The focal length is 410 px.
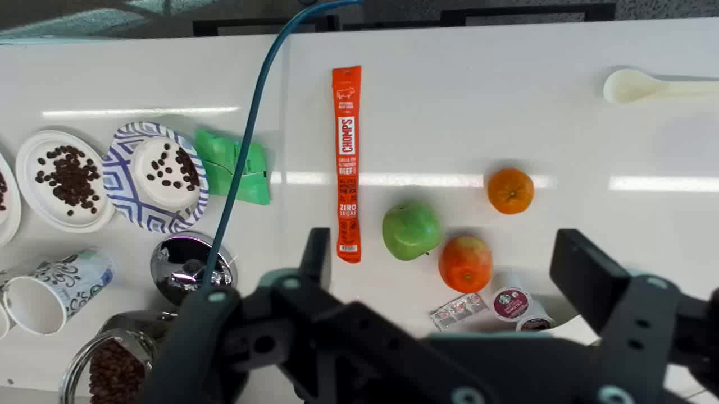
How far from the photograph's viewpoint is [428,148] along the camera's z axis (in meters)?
0.504

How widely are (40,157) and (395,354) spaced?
0.687 metres

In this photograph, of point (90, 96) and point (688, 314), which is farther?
point (90, 96)

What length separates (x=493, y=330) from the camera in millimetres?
581

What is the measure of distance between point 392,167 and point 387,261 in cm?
13.4

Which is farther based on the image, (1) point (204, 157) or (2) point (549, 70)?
(1) point (204, 157)

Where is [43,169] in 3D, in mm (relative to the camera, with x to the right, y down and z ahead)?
(-456, -49, 589)

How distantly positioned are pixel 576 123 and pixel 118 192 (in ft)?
1.912

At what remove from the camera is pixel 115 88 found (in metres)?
0.535

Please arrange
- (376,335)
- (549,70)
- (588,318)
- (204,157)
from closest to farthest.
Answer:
1. (376,335)
2. (588,318)
3. (549,70)
4. (204,157)

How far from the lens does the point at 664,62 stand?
43.6 centimetres

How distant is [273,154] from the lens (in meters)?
0.535

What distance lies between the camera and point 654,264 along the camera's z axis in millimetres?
514

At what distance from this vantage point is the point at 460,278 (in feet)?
1.629

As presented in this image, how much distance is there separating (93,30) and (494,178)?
1530mm

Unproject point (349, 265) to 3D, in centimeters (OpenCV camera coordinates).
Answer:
(-1.9, 8.7, 57.6)

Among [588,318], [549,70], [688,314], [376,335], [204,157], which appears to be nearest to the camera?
[376,335]

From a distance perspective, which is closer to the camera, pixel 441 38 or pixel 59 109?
pixel 441 38

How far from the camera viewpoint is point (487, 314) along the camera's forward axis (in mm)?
573

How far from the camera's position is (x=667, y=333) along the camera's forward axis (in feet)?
0.293

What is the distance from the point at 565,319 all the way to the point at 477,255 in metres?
0.178

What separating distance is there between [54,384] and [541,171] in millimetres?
888

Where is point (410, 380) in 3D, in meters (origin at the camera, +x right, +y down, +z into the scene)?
(0.008, 0.031, 0.073)
